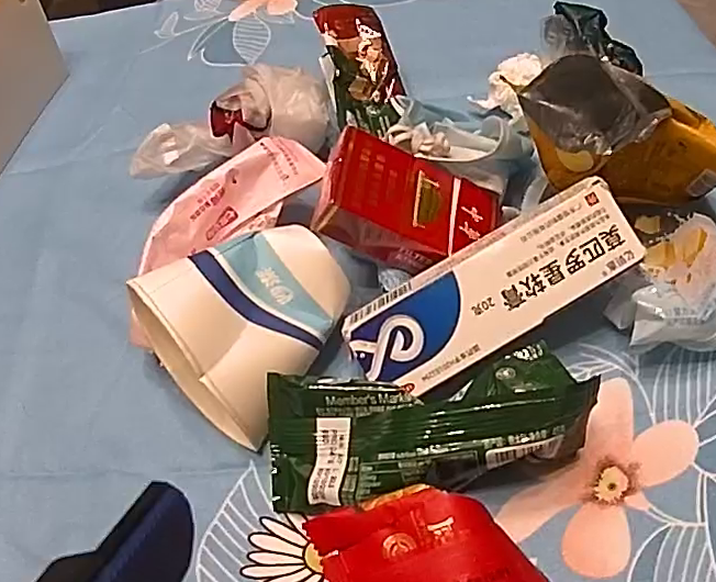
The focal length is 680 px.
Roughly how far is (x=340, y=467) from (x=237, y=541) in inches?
2.34

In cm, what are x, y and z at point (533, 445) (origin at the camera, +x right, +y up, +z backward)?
(6.3, -5.6, -23.5)

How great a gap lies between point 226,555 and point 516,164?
0.25 m

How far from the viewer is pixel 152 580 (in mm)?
97

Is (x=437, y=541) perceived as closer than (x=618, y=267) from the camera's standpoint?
Yes

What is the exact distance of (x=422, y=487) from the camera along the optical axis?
0.23 meters

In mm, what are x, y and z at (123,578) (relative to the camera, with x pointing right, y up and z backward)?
(-35, -41, -88)

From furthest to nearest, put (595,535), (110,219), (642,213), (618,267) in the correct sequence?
(110,219), (642,213), (618,267), (595,535)

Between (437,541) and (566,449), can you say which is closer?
(437,541)

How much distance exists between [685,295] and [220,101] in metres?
0.28

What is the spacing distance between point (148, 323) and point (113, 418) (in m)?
0.07

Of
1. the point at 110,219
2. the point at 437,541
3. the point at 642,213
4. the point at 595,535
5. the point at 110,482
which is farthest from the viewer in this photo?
the point at 110,219

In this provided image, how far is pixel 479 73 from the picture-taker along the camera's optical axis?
0.46m

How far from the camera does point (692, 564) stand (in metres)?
0.23

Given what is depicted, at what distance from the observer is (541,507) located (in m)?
0.26

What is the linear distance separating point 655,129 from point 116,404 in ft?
0.96

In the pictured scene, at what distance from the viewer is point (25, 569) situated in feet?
0.92

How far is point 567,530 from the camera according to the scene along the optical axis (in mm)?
251

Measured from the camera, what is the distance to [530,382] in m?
0.26

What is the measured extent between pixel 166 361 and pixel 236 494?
6.7 centimetres

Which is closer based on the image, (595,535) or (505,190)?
(595,535)

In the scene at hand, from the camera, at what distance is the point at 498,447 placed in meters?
0.24

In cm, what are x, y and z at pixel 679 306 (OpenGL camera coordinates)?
(13.6, -0.7, -26.6)
